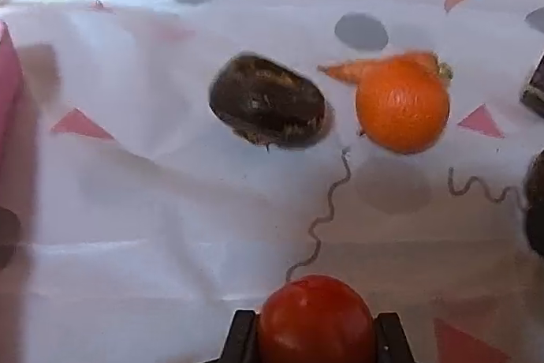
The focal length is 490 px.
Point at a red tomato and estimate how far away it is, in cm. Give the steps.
Pixel: (315, 329)
Edge pixels: (258, 338), (374, 338)
Apparent size = 374 − 258 = 116 px
True size ≈ 2.7 cm
Depth = focal length × true size / apparent size = 490 × 2.7 / 116 = 11.4 cm
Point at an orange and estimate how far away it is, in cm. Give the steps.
Pixel: (403, 101)
Edge pixels: (358, 84), (444, 127)
Apparent size = √((444 − 358)² + (127 − 84)²) = 96 px
True size ≈ 3.9 cm
Depth = focal length × true size / apparent size = 490 × 3.9 / 96 = 19.9 cm
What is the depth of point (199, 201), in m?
0.17
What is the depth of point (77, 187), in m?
0.16
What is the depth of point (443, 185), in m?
0.19
